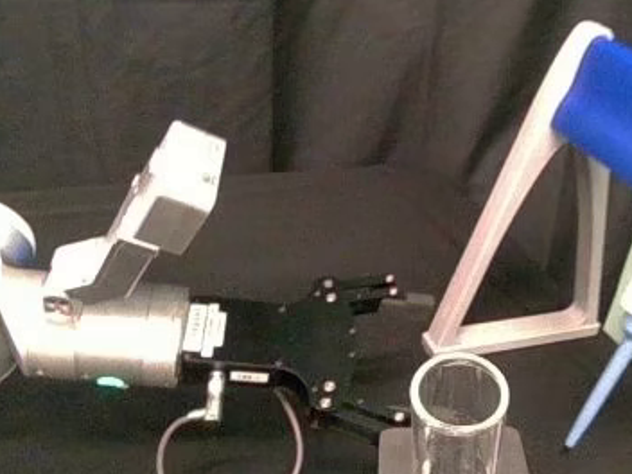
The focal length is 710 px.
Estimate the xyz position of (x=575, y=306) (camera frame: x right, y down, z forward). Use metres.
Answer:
(0.233, 0.062, 0.615)

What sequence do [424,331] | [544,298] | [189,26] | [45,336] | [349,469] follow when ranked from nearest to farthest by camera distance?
1. [45,336]
2. [349,469]
3. [424,331]
4. [544,298]
5. [189,26]

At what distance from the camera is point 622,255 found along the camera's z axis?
0.923 m

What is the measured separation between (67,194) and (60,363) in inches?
16.76

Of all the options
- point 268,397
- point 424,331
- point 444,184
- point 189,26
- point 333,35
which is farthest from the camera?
point 444,184

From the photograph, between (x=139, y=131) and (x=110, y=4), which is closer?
(x=110, y=4)

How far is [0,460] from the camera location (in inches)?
18.41

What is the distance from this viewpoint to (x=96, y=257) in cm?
35.0

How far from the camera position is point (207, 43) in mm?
729

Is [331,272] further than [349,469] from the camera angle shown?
Yes

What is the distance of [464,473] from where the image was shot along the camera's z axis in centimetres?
13.2

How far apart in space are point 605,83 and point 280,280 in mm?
343

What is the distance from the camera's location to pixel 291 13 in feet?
2.474

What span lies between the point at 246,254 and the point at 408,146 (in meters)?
0.284

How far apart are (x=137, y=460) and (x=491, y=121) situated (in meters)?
0.576

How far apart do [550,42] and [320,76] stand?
0.271m

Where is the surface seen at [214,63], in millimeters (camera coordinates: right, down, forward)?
(-103, -179, 743)

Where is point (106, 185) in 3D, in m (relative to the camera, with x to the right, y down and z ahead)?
(-0.223, -0.055, 0.791)

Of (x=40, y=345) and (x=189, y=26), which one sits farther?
(x=189, y=26)

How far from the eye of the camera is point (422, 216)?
0.781 m

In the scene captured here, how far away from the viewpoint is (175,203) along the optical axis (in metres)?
0.289

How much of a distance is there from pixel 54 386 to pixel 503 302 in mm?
384

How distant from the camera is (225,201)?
0.775 m
